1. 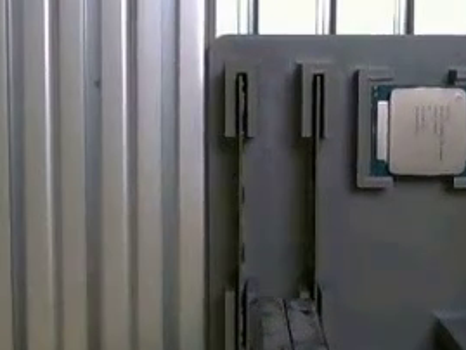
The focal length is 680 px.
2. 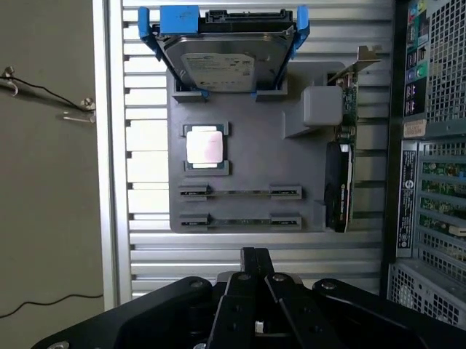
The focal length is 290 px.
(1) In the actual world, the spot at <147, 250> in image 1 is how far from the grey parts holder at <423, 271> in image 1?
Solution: ~0.143m
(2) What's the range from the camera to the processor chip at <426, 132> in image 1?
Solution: ~0.329m
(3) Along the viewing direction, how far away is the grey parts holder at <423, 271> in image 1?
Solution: ~0.352m
